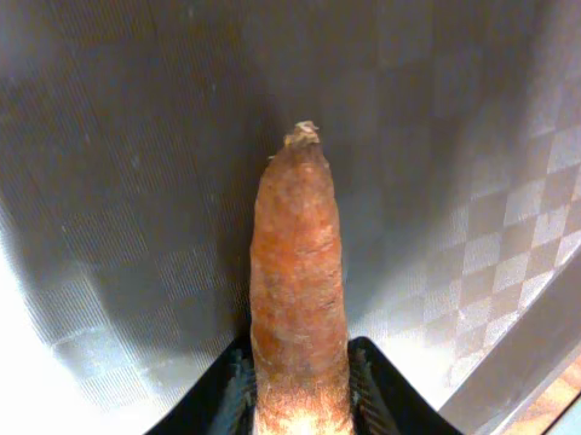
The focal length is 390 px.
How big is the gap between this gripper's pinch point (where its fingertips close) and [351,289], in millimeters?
22

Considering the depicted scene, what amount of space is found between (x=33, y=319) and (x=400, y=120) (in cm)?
8.2

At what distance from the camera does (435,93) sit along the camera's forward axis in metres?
0.081

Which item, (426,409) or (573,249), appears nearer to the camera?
(426,409)

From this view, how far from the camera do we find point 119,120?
2.51 inches

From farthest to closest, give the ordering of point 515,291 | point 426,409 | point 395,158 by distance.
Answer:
point 515,291
point 395,158
point 426,409

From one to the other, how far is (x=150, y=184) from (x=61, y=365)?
0.144 feet

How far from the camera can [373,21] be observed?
0.229 ft

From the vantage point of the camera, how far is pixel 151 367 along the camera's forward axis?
0.089 metres

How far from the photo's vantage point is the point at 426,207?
94 mm

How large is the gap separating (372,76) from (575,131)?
6.4 centimetres

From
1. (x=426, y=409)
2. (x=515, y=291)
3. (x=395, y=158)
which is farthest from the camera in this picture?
(x=515, y=291)

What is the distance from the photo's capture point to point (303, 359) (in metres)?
0.076

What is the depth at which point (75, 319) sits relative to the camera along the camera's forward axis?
77mm

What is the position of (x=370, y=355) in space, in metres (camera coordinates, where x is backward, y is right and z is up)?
(-0.081, 0.017, -0.029)

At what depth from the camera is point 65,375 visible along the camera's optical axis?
0.082 m

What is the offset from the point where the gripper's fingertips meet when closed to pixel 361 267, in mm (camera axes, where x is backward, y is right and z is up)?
(-1, 17, 22)

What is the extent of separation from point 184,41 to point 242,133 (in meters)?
0.018

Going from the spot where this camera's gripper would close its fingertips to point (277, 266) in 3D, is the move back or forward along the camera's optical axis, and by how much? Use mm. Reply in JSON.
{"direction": "back", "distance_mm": 23}

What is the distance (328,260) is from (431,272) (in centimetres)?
4.5

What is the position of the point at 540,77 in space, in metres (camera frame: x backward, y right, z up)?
(-0.088, 0.057, 0.032)

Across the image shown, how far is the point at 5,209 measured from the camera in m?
0.064

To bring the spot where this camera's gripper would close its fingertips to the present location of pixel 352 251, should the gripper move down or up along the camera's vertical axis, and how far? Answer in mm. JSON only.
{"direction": "up", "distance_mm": 26}

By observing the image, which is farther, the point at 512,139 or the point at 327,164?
the point at 512,139

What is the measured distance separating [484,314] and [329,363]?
6.9 cm

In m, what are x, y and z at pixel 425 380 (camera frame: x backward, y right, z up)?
(-0.127, 0.044, -0.053)

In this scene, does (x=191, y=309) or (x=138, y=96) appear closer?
(x=138, y=96)
